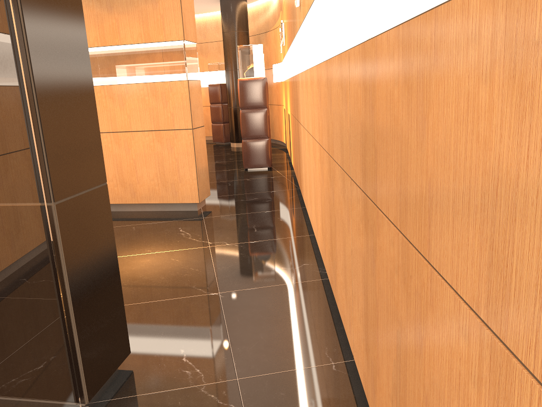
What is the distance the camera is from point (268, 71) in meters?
11.2

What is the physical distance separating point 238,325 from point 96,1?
3.98 m

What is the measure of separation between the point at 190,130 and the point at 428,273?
4390 mm

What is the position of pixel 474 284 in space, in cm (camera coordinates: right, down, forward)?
(34, 13, 78)

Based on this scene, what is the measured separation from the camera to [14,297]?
60.7 inches

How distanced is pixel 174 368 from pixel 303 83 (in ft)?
9.48

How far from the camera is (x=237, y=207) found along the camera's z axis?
5443mm

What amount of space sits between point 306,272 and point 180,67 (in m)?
2.77

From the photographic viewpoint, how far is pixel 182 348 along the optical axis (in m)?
2.50

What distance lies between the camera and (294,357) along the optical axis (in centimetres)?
235

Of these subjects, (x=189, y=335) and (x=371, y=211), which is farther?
(x=189, y=335)

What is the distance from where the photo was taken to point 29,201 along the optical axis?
1.67m

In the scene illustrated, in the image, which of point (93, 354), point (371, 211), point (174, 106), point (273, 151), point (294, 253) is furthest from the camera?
point (273, 151)

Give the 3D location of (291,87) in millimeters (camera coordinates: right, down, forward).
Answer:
(286, -1582, 6423)

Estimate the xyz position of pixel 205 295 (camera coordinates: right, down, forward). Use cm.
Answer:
(-44, 61, 313)

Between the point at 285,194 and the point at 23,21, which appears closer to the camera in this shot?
the point at 23,21

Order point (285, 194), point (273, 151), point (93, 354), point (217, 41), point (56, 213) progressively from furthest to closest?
1. point (217, 41)
2. point (273, 151)
3. point (285, 194)
4. point (93, 354)
5. point (56, 213)

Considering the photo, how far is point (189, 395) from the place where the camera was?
6.92 feet

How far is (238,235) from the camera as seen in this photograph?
440 centimetres

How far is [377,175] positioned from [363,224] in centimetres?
33

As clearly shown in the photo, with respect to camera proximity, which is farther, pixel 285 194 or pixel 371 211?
pixel 285 194

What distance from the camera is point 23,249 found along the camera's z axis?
1.61 m

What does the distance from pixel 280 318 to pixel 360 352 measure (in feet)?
2.91
